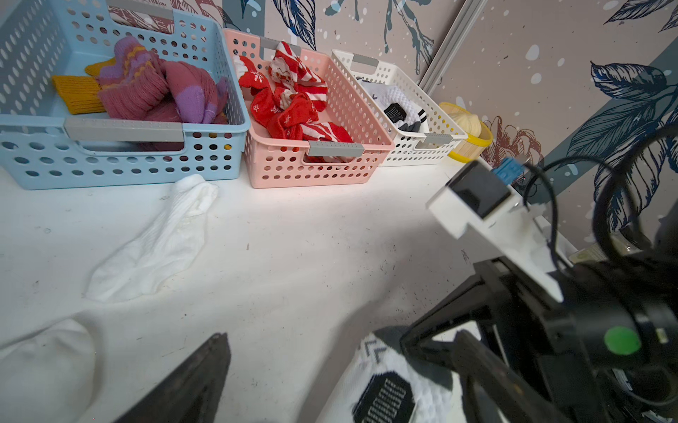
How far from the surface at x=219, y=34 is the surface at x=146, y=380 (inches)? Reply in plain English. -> The 3D distance between the surface at x=146, y=380 and the surface at x=219, y=34 comes to 17.2 in.
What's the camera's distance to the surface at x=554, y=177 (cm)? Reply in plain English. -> The z-distance from the camera to the surface at x=554, y=177 is 60.9 cm.
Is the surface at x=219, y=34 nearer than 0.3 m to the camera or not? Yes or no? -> No
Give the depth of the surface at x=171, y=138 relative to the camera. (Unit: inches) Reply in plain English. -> Relative to the camera, the surface at x=171, y=138 sits at a depth of 8.9 in.
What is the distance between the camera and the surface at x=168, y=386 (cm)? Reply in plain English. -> In camera coordinates, the surface at x=168, y=386 has a depth of 6.7 cm.
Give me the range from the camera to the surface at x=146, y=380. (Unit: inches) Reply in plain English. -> Seen from the camera, the surface at x=146, y=380 lies at a depth of 6.9 in.
